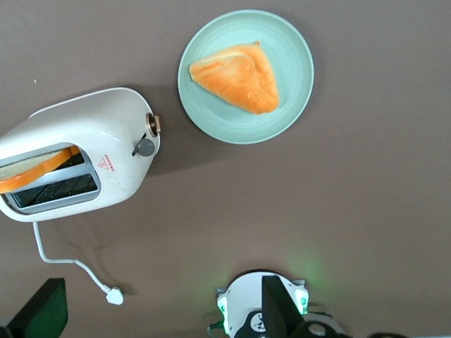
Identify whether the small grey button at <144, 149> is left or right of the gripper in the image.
left
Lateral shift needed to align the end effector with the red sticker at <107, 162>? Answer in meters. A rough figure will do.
0.09 to the left
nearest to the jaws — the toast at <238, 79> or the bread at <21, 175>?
bread
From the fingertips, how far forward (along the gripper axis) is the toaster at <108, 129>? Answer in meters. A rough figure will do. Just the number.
0.26
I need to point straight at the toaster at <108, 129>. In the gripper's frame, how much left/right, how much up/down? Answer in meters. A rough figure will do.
0.09 to the left, 0.06 up
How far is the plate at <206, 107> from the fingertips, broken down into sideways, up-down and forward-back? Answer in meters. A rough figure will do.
0.04 to the right, 0.09 up, 0.40 forward
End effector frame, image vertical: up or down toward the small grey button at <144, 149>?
up
